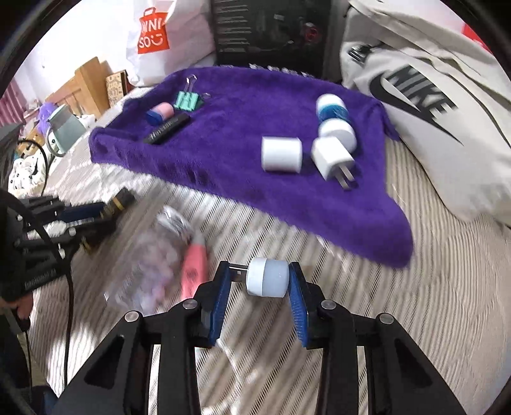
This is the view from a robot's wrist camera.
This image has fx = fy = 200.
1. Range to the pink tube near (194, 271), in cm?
It's roughly 12.5 centimeters from the lens.
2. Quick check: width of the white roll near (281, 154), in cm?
Looks like 3.3 centimeters.
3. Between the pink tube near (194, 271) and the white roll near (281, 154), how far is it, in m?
About 0.110 meters apart.
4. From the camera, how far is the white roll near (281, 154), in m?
Its depth is about 0.153 meters.
